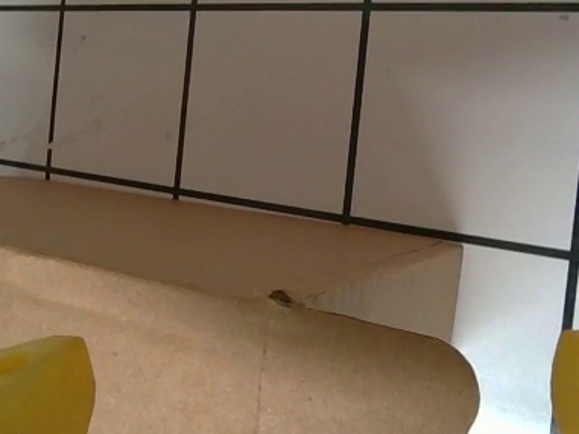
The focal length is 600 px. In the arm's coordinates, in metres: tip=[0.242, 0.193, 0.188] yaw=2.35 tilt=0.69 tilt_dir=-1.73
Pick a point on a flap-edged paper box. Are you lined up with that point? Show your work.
Flap-edged paper box: at (202, 336)
Where the gripper would land if it went straight down: (355, 344)
Error right in the picture ≈ -0.033 m
Error up in the picture ≈ -0.001 m
Picture right, in the arm's axes = (cos(yaw), sin(yaw)) = (cos(2.35), sin(2.35)) = (-0.703, 0.711)
Picture up, in the arm's axes = (-sin(yaw), cos(yaw)) = (-0.711, -0.703)
Move = error right × picture right + error up × picture up = -0.033 × (-0.703, 0.711) + (-0.001) × (-0.711, -0.703) = (0.024, -0.023) m
Target = tip + move = (0.242, 0.193) + (0.024, -0.023) = (0.266, 0.170) m
Length of the move = √(0.024² + (-0.023)²) = 0.033 m
Lined up (within 0.02 m)? 0.033 ≥ 0.02, so no
